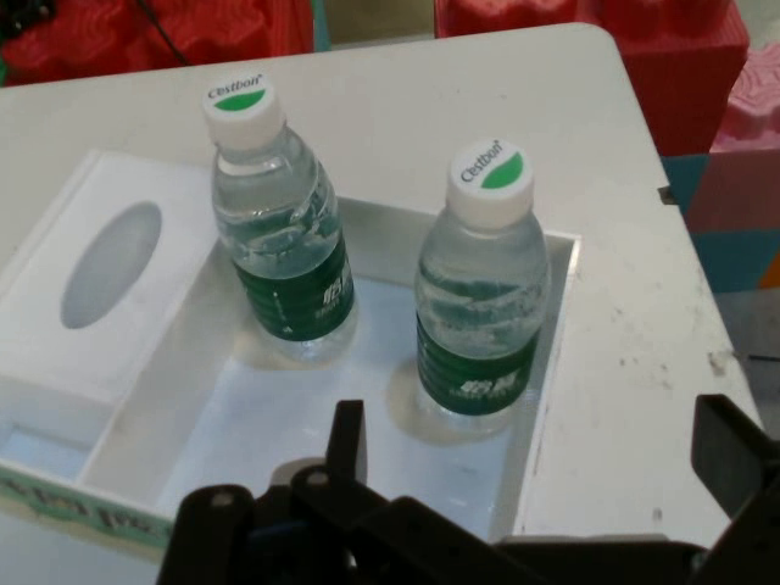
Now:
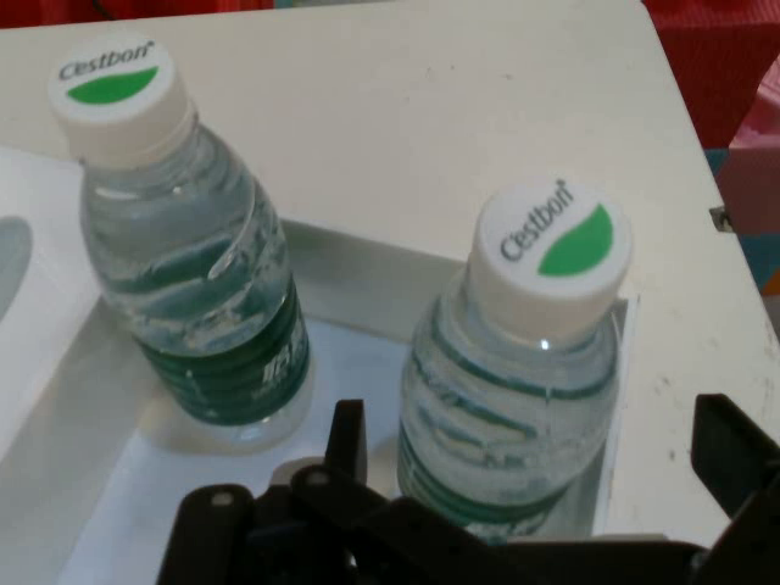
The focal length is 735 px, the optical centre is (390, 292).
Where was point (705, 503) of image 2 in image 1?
[645, 395]
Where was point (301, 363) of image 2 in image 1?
[348, 297]
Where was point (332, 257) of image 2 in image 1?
[368, 224]
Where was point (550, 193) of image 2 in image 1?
[490, 147]
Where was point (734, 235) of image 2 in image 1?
[676, 207]
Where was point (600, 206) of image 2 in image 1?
[517, 152]
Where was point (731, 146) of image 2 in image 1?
[712, 151]
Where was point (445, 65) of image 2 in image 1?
[452, 89]
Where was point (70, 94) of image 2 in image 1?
[215, 105]
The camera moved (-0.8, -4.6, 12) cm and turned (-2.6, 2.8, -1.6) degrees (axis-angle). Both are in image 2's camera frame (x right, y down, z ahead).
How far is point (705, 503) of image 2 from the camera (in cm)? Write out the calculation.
Same point in image 1: (645, 395)
Lens distortion: small
Corrected for the turn = (645, 395) rotated by (2.6, -2.8, 1.6) degrees = (602, 366)
Parallax in y = 366 - 503 = -137 px
Pixels from centre = 366 - 292 = 74 px
Depth = (focal length * move down - pixels from centre * move ahead) / parallax = (735 * (-4.6) - 74 * 12) / (-137) = (-3381 - 888) / (-137) = -4269 / (-137) = 31.2 cm
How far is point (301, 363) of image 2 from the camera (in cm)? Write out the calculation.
Same point in image 1: (348, 297)
Lens distortion: small
Corrected for the turn = (348, 297) rotated by (2.6, -2.8, 1.6) degrees = (312, 262)
Parallax in y = 262 - 363 = -101 px
Pixels from centre = 262 - 292 = -30 px
Depth = (focal length * move down - pixels from centre * move ahead) / parallax = (735 * (-4.6) - (-30) * 12) / (-101) = (-3381 - (-360)) / (-101) = -3021 / (-101) = 29.9 cm
